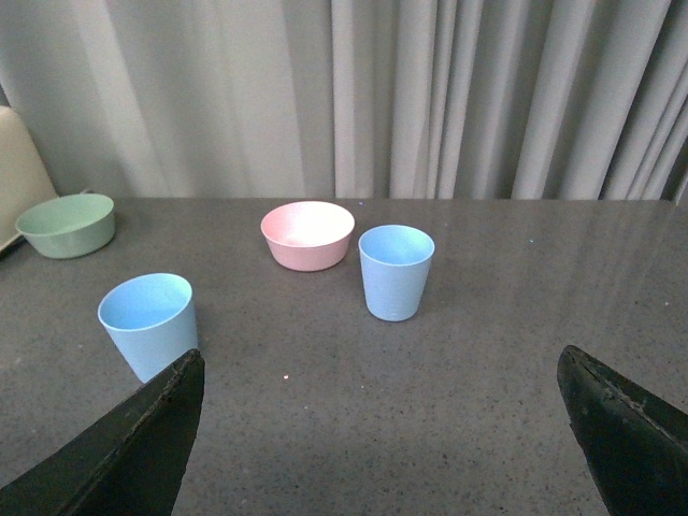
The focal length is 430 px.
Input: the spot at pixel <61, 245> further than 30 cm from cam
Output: Yes.
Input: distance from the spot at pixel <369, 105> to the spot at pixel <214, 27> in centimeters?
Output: About 24.1 cm.
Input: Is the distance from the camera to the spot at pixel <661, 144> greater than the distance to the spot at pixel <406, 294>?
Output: Yes.
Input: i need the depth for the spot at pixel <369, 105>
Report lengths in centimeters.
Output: About 63.3 cm.
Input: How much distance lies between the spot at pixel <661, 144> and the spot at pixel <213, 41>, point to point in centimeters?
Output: About 68.1 cm.
